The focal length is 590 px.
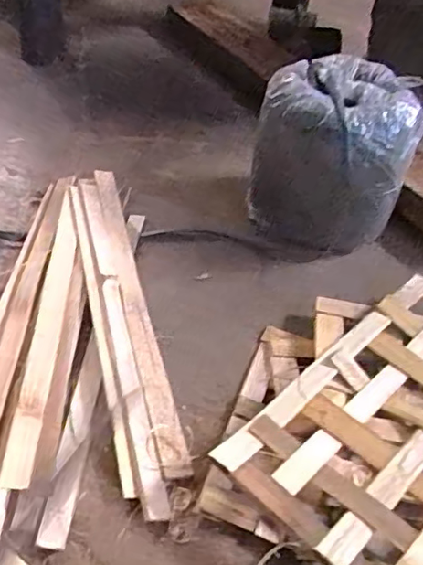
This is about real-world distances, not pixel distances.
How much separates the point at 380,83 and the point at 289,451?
0.437 m

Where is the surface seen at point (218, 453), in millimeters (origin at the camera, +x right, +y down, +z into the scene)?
(5, 133, 461)

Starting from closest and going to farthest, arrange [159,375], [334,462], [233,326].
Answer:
[334,462]
[159,375]
[233,326]

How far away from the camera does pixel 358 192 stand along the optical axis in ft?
2.163

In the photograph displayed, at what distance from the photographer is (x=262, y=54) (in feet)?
3.506

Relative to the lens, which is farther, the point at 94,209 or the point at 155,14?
the point at 155,14

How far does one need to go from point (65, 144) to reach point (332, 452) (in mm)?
613

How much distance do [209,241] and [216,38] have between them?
0.565 m

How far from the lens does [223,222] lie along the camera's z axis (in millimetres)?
749

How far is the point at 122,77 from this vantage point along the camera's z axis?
3.412 ft

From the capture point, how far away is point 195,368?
1.917 feet

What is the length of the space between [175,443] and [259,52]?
80.2 cm

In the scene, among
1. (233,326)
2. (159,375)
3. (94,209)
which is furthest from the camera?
(94,209)

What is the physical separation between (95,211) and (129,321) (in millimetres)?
181

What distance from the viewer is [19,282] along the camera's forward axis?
614mm

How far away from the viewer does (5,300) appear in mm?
600

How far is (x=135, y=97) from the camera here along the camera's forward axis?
99.8 cm

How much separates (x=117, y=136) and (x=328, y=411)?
22.26 inches

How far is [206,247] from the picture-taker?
2.356 feet

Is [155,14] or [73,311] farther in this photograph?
[155,14]

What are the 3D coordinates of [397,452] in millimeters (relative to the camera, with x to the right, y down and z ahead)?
(153, 139, 492)

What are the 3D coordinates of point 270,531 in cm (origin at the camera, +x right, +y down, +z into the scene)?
(4.6, 19.4, 46.5)
